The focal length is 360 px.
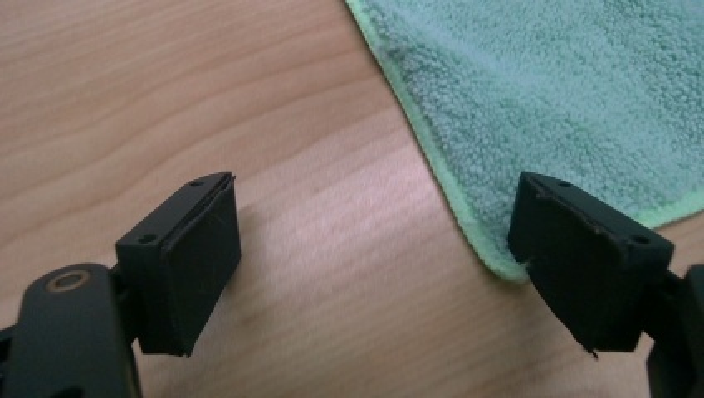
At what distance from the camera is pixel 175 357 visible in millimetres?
100

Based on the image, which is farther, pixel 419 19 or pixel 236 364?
pixel 419 19

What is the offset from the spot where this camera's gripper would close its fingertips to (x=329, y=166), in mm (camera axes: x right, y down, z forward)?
(-17, -12, 3)

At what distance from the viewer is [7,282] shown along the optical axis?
0.105 meters

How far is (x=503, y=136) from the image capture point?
106mm

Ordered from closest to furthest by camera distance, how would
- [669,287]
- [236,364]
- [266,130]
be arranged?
[669,287] < [236,364] < [266,130]

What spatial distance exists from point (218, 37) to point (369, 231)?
3.55 inches

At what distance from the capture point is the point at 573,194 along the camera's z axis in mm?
80

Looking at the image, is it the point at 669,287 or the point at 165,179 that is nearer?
the point at 669,287

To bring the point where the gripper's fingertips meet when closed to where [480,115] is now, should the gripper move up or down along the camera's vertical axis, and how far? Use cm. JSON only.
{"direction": "up", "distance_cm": 2.7}

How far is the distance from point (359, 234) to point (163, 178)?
6.5 cm

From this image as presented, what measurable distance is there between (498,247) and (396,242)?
0.094 feet

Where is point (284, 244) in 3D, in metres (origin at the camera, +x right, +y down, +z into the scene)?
(-0.020, 0.013, 0.107)

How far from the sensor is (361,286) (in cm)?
10.4

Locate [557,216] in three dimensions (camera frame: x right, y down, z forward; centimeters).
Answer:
(4.5, 0.4, 7.9)

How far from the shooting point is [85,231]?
109 millimetres

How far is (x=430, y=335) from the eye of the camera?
0.101m

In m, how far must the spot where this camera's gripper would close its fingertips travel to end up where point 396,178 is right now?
0.010

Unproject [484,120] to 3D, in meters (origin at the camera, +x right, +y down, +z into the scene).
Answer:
(0.039, -0.024, 0.107)

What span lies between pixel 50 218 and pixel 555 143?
0.155 meters

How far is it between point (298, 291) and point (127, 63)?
10.1 centimetres

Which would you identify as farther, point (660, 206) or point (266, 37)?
point (266, 37)

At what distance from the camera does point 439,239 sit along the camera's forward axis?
0.109 meters

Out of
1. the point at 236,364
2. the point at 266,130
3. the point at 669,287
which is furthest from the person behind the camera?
the point at 266,130

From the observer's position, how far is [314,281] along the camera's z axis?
0.341 ft

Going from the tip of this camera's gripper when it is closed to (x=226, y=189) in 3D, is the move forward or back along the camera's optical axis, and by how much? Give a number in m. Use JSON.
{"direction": "back", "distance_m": 0.026}

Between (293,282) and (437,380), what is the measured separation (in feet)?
0.158
